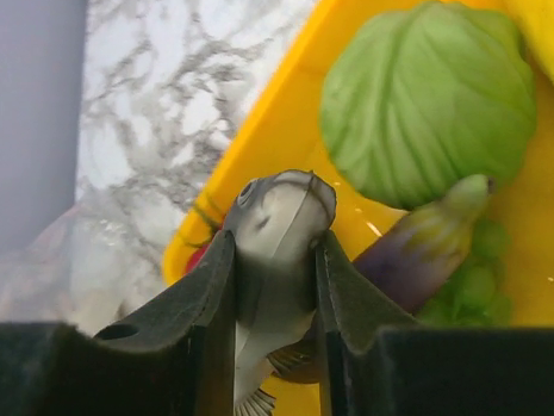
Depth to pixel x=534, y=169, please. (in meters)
That's 0.224 meters.
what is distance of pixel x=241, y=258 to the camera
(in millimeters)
Approximately 130 millimeters.
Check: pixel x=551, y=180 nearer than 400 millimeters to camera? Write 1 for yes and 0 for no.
1
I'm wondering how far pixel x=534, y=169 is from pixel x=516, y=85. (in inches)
Estimated: 2.4 inches.
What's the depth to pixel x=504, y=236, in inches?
8.8 inches or so.
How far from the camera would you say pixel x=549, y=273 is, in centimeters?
21.9 centimeters.
